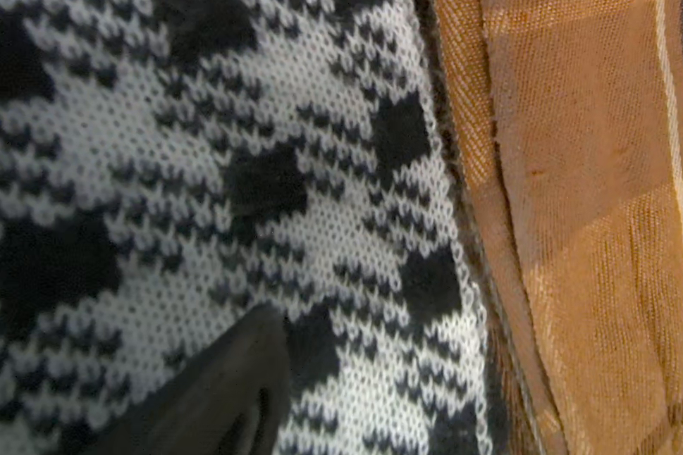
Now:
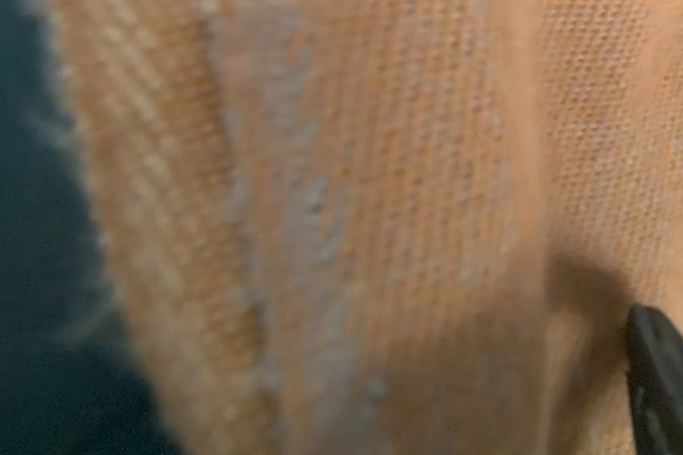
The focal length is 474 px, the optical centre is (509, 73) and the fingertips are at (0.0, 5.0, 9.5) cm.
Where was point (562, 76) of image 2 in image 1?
[600, 49]
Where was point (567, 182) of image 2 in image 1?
[606, 93]
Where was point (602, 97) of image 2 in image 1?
[615, 55]
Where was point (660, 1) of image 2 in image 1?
[634, 8]
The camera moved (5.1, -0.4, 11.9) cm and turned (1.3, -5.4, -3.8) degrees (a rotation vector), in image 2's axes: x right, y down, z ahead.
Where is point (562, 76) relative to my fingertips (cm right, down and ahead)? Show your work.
Same point in image 1: (600, 49)
Lens distortion: small
Without the rotation = (600, 49) rotated by (-1.3, 5.4, 3.8) degrees = (648, 67)
Shift in x = 648 − 562 = 86 px
Pixels from centre = 648 − 509 = 139 px
Depth = (focal length × move right − pixels from centre × move ahead) ÷ shift = (474 × 5.1 − 139 × 11.9) ÷ 86 = (2417.4 − 1654.1) ÷ 86 = 763.3 ÷ 86 = 8.9 cm
Right of the camera = (x − centre x) × depth ÷ focal length = (562 − 509) × 8.9 ÷ 474 = 1.0 cm
Down from the camera = (y − centre y) × depth ÷ focal length = (76 − 73) × 8.9 ÷ 474 = 0.1 cm
From the fingertips = (right, down, depth) − fingertips = (1.0, 0.1, 8.9) − (0.0, 5.0, 9.5) = (1.0, -4.9, -0.6) cm
Between the fingers? no
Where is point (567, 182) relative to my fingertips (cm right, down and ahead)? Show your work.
Same point in image 1: (606, 93)
Lens distortion: small
Without the rotation = (606, 93) rotated by (-1.3, 5.4, 3.8) degrees = (652, 112)
Shift in x = 652 − 567 = 85 px
Pixels from centre = 652 − 509 = 143 px
Depth = (focal length × move right − pixels from centre × move ahead) ÷ shift = (474 × 5.1 − 143 × 11.9) ÷ 85 = (2417.4 − 1701.7) ÷ 85 = 715.7 ÷ 85 = 8.4 cm
Right of the camera ≈ 1.0 cm
Down from the camera ≈ 1.8 cm
From the fingertips = (right, down, depth) − fingertips = (1.0, 1.8, 8.4) − (0.0, 5.0, 9.5) = (1.0, -3.2, -1.1) cm
Between the fingers? no
